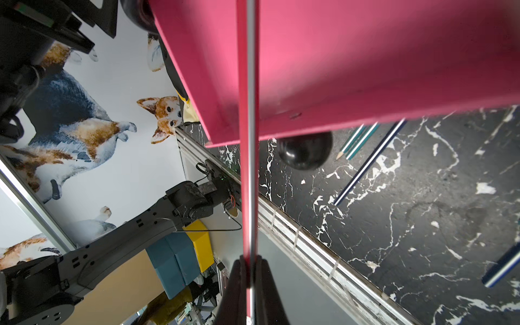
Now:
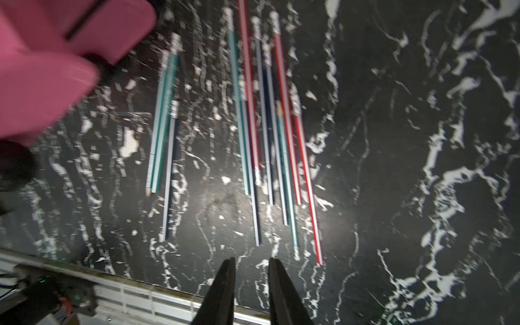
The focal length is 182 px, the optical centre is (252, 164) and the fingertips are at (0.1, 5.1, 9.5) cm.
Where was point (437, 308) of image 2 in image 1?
out of view
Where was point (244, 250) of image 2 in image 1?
[450, 272]
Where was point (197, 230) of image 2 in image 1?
[385, 217]
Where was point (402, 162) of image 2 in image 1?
out of view
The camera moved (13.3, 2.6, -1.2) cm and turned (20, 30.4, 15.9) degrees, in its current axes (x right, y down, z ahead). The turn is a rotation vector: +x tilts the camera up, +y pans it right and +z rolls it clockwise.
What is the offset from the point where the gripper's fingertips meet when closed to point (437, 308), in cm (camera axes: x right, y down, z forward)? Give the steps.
Match in image 1: out of view, so can't triangulate
Depth: about 20.7 cm
Right of the camera: about 21.1 cm
Down from the camera: about 15.2 cm
Offset = (right, down, depth) - fingertips = (21.1, 15.2, 20.7) - (0.1, 5.1, 9.5) = (21.0, 10.1, 11.2) cm
Would the fingertips close on that exact spot? no
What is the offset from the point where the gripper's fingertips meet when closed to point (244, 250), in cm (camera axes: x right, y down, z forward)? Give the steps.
Match in image 1: (450, 272)
Lens distortion: small
Corrected for the turn = (450, 272) rotated by (-20, -30.4, -15.9) degrees = (349, 274)
Disparity in x = 349 - 244 = 105 px
Pixels from centre = 349 - 252 = 97 px
Depth = (focal length * move right - pixels from centre * move ahead) / disparity = (182 * 13.3 - 97 * (-1.2)) / 105 = (2420.6 - (-116.4)) / 105 = 2537 / 105 = 24.2 cm
Right of the camera: about -1.0 cm
Down from the camera: about 10.6 cm
Offset = (right, down, depth) - fingertips = (-1.0, 10.6, 24.2) - (0.1, 5.1, 9.5) = (-1.1, 5.5, 14.7) cm
Would the fingertips close on that exact spot? no
